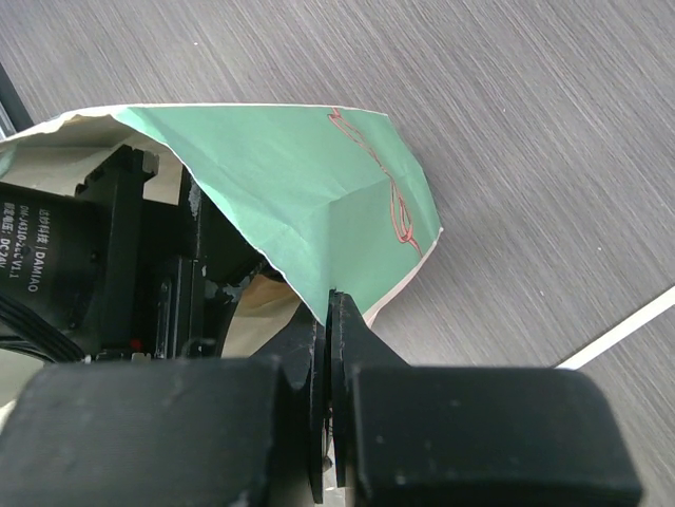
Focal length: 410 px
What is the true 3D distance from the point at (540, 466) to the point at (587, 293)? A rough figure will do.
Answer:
Around 401 millimetres.
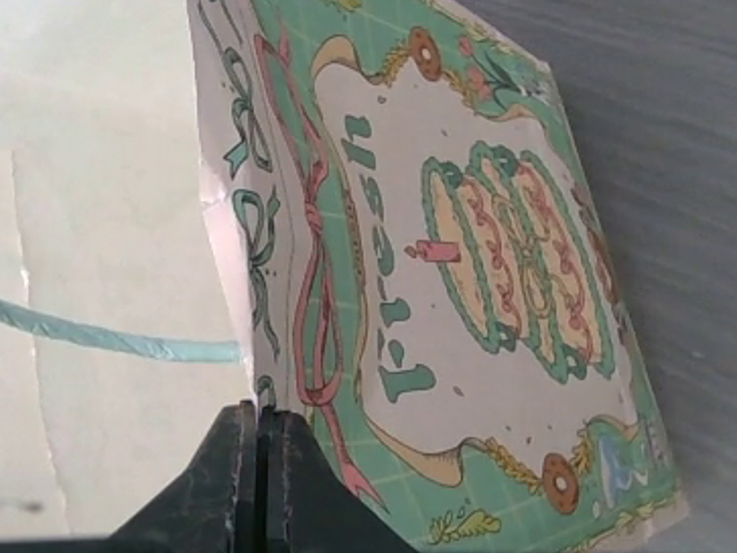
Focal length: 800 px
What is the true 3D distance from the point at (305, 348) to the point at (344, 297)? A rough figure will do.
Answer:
Around 26 millimetres.
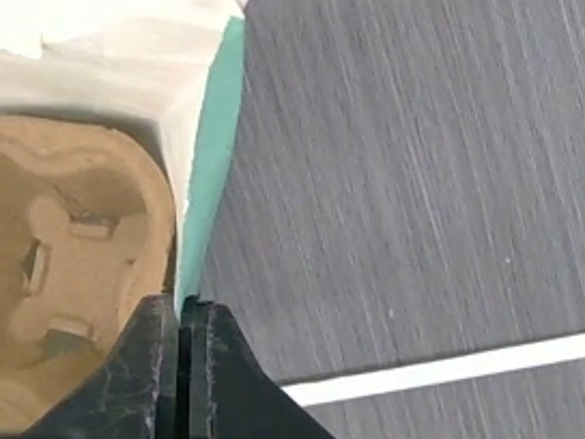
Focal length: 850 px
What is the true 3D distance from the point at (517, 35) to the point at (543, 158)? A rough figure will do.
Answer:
Around 61 millimetres.
